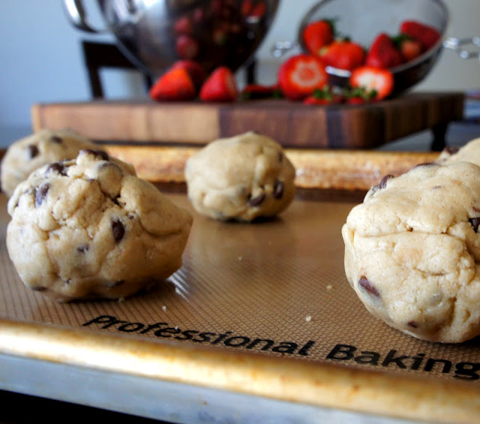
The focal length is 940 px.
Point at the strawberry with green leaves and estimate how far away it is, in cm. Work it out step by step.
Pixel: (301, 76)
Edge pixels: (280, 88), (324, 64)
Span in pixels = sqrt((324 - 280)**2 + (88 - 64)**2) = 50 px
Real span ~ 3.4 cm
Depth = focal length * real span / span in pixels = 940 * 3.4 / 50 = 63.9 cm
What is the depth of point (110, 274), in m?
0.402
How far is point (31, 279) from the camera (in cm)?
40.3
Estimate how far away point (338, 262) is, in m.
0.431
